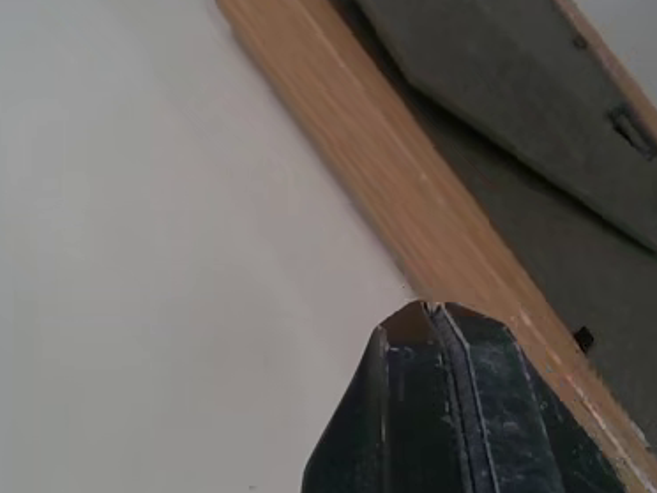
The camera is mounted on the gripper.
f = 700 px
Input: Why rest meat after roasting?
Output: So it keeps its juices
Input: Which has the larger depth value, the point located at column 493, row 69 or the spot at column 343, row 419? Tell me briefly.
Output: My answer is the point located at column 493, row 69.
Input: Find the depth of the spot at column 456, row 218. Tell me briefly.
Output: About 15.6 cm.
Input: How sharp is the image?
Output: The image is rather soft, with little fine detail.
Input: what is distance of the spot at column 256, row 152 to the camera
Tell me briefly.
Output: Approximately 16.4 cm.
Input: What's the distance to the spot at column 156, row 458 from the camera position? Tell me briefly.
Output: It's roughly 11.8 cm from the lens.
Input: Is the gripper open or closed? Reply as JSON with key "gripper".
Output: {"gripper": "closed"}
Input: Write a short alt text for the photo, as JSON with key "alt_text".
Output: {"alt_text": "Dark gripper fingers over a pale surface beside a wooden edge and a grey recessed area"}
